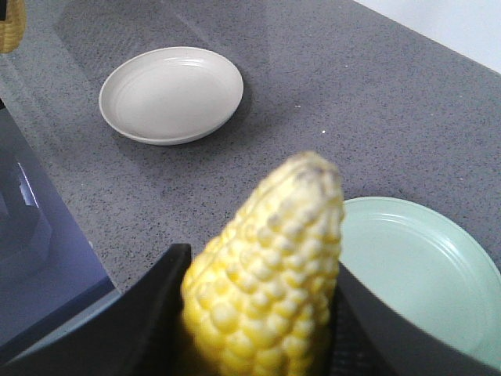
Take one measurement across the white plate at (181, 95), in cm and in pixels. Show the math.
True size ≈ 19.2 cm
Edge pixels: (99, 95), (241, 95)
Size in pixels = 241 - 99 = 142 px
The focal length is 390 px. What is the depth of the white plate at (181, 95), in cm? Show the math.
Distance = focal length * true size / size in pixels = 390 * 19.2 / 142 = 52.7 cm
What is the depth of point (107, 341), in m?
0.07
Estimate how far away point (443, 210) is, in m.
0.43
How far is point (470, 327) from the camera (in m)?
0.35
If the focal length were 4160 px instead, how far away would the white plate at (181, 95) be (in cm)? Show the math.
Distance = focal length * true size / size in pixels = 4160 * 19.2 / 142 = 562.5 cm
